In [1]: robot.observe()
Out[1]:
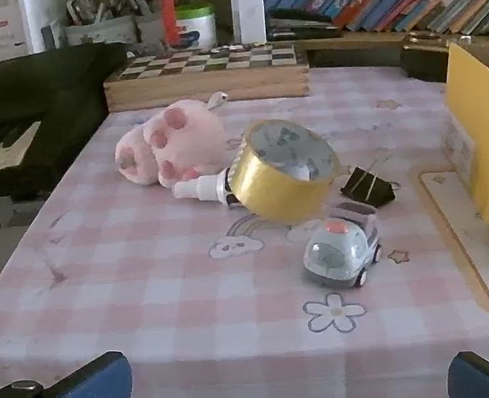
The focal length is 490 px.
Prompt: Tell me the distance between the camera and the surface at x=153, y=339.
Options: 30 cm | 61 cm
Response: 30 cm

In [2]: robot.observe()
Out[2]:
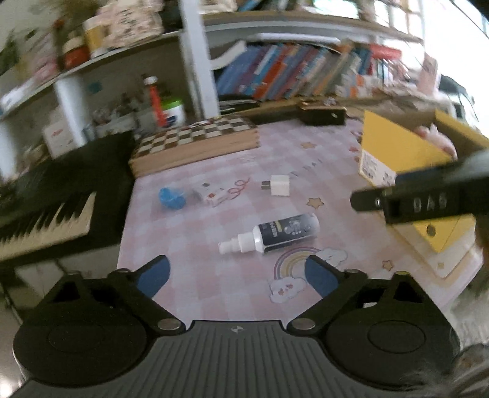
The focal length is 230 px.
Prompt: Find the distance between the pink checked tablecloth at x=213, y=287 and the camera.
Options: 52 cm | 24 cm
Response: 24 cm

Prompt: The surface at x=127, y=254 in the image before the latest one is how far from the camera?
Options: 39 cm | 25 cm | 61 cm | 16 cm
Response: 39 cm

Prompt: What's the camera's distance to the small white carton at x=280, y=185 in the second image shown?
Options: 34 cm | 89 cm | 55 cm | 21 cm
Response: 34 cm

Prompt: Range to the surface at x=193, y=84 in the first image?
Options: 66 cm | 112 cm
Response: 66 cm

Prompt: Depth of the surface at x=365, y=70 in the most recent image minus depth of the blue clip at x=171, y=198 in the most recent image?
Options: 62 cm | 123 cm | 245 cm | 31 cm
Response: 31 cm

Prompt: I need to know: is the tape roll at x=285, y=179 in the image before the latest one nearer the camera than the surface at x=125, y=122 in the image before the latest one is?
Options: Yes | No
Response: Yes

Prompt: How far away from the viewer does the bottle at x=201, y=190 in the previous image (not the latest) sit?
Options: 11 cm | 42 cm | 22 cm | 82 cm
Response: 42 cm

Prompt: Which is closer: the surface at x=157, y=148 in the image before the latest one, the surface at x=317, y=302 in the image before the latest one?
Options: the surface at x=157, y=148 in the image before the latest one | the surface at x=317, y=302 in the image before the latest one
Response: the surface at x=317, y=302 in the image before the latest one

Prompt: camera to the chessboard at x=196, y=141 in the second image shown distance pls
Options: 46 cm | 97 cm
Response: 46 cm

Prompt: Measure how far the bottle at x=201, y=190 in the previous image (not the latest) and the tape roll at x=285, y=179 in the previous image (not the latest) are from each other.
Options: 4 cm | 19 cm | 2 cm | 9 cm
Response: 9 cm

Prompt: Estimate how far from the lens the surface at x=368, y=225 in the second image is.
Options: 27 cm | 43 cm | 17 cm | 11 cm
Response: 27 cm

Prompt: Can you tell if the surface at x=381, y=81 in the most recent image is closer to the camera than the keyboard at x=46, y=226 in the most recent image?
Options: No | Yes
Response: No

